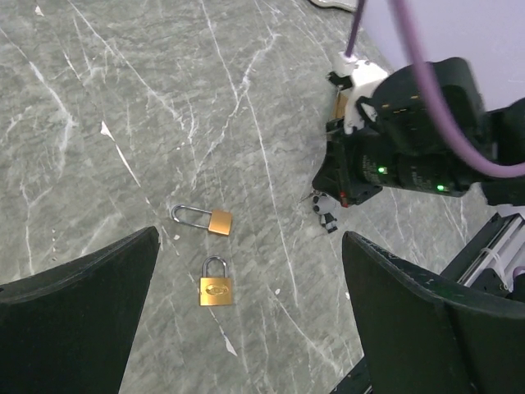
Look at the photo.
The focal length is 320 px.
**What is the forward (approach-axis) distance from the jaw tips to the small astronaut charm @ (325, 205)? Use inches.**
8.5in

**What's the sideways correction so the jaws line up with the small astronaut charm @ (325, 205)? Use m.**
0.097m right

